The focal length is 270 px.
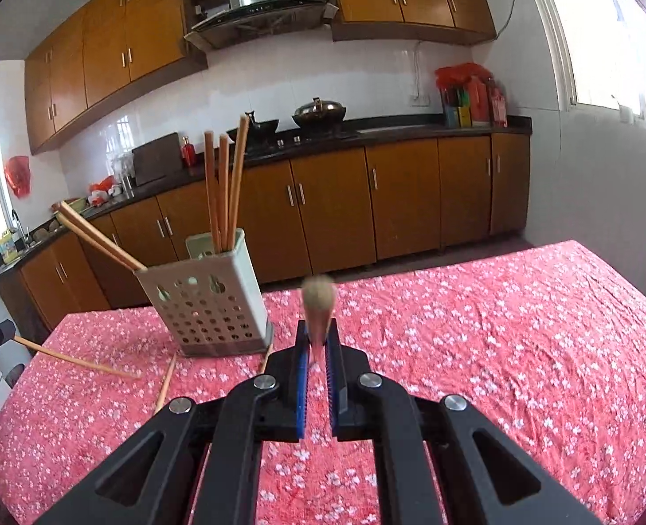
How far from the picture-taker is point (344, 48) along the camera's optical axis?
145.7 cm

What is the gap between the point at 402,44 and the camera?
1.449m

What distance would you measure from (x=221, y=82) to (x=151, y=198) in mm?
948

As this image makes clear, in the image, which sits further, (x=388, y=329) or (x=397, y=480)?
(x=388, y=329)

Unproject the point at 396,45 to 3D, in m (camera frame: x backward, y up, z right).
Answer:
(-1.452, 1.549, 0.538)

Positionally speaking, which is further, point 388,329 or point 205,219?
point 205,219

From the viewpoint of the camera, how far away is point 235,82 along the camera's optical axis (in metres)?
1.502

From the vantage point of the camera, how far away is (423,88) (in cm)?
161.3

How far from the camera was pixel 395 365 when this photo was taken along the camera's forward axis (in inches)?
10.99

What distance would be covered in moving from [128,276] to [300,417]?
6.237ft

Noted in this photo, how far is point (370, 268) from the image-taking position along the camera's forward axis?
1630 millimetres

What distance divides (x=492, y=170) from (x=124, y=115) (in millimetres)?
2625

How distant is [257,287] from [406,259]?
144.8 cm

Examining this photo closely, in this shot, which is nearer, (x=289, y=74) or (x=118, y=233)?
(x=118, y=233)

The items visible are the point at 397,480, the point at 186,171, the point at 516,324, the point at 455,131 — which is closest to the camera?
the point at 397,480

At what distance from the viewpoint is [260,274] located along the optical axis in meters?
1.561

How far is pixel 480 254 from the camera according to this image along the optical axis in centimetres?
153.3

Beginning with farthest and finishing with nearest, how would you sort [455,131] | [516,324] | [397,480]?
[455,131] > [516,324] > [397,480]

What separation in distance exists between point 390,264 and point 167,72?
1.880m

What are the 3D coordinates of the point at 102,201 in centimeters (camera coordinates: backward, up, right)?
(-155.7, 46.0, -168.5)

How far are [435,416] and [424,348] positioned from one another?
25.0cm

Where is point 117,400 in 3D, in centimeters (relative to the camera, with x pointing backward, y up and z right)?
(-25.5, -18.7, -27.4)

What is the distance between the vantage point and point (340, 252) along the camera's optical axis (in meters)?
1.544
